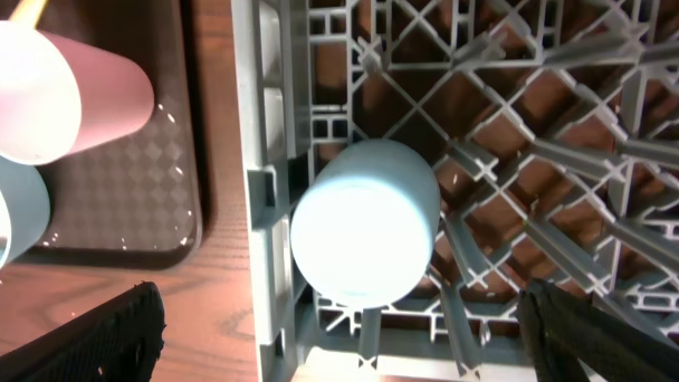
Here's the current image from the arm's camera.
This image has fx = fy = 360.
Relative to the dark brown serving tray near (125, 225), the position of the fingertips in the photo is lower.
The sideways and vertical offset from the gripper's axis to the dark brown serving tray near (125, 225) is 0.178 metres to the left and 0.091 metres down.
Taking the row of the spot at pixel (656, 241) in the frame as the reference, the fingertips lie below it.
